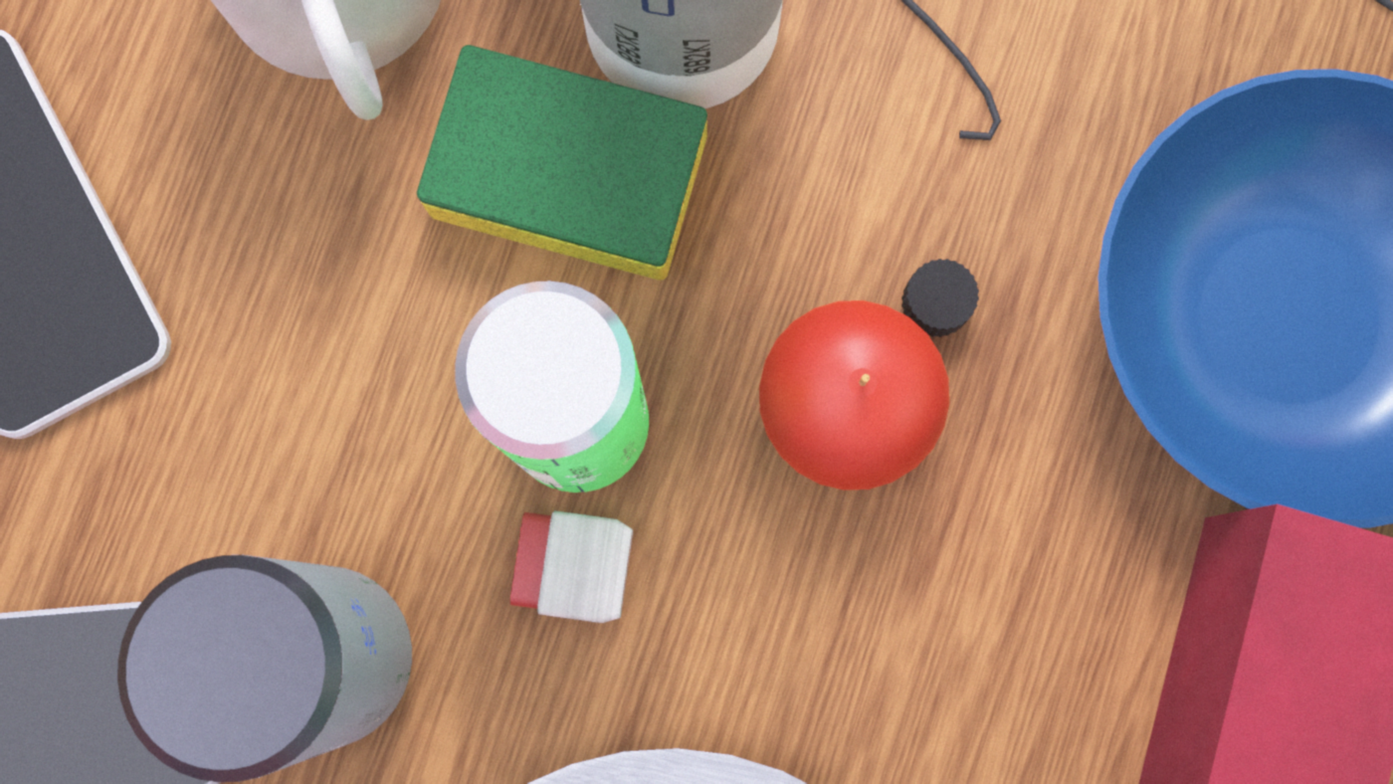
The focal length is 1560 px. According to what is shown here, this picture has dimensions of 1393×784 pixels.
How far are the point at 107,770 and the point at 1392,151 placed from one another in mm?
521

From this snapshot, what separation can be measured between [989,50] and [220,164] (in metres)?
0.301

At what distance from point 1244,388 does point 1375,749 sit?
0.474ft

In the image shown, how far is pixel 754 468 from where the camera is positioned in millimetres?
585

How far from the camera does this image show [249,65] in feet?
1.993

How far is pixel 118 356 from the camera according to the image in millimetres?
583

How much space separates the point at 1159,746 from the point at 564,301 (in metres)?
0.273

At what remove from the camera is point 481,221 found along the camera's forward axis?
1.893ft

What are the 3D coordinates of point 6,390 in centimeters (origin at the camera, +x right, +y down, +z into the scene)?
(-25.7, -0.1, 58.1)

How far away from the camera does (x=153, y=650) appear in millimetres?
456

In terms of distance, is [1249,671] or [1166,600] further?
[1166,600]

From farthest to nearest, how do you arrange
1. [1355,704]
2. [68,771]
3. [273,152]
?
1. [273,152]
2. [68,771]
3. [1355,704]

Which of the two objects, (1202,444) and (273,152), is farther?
(273,152)

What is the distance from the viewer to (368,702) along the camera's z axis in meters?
0.508

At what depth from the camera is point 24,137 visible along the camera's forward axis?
59.5cm

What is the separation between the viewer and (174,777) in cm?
56.2

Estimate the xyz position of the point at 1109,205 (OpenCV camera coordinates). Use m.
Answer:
(0.159, -0.072, 0.599)
